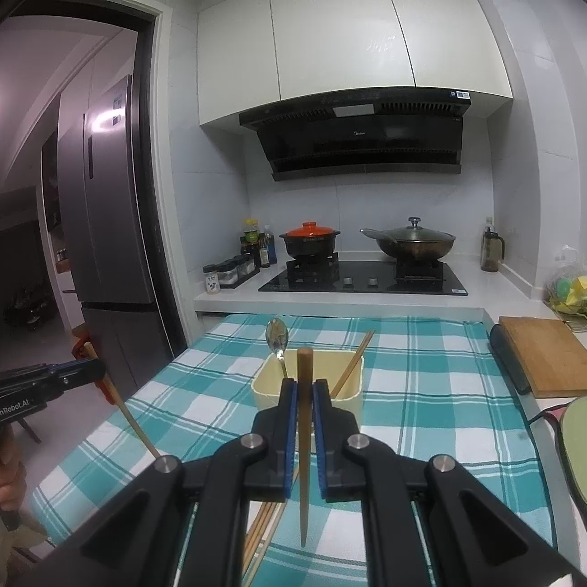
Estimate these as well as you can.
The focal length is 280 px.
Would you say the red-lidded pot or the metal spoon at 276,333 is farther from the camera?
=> As for the red-lidded pot and the metal spoon at 276,333, the farther away is the red-lidded pot.
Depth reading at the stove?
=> Measured from the camera, the stove is 937 mm away.
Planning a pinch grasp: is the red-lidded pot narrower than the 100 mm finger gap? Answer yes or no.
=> no
